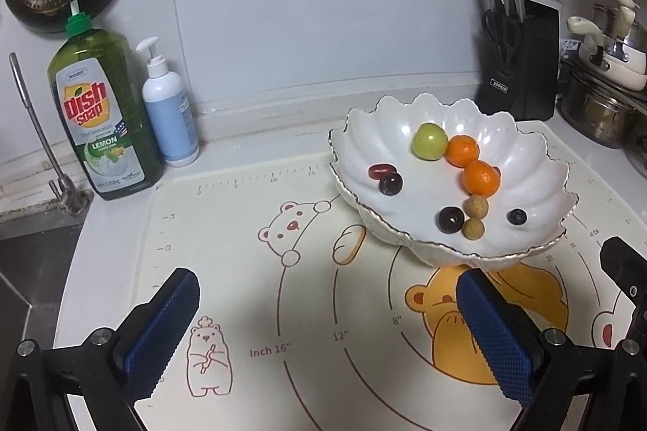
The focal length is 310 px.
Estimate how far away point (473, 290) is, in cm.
9.5
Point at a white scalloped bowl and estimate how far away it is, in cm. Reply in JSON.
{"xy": [534, 181], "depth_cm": 33.5}
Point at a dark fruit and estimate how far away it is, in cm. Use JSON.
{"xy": [452, 218], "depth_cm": 29.8}
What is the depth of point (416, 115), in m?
0.423
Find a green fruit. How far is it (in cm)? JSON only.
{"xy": [429, 144], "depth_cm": 38.6}
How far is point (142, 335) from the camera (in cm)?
6.8
